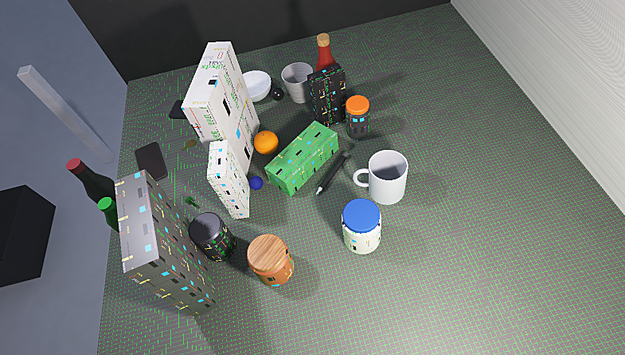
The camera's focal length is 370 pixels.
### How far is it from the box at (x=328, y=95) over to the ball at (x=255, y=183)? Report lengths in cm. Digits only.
29.0

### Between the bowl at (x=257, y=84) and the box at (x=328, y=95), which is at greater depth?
bowl

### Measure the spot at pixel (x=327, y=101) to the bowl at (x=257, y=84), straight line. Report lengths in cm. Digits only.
30.9

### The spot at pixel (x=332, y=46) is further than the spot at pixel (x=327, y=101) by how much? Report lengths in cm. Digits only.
27.8

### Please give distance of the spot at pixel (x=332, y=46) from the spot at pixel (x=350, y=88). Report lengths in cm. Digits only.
21.8

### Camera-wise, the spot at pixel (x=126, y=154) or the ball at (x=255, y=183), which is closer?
ball at (x=255, y=183)

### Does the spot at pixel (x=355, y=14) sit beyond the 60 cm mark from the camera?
yes

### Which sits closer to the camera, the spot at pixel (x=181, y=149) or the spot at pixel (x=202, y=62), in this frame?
spot at pixel (x=202, y=62)

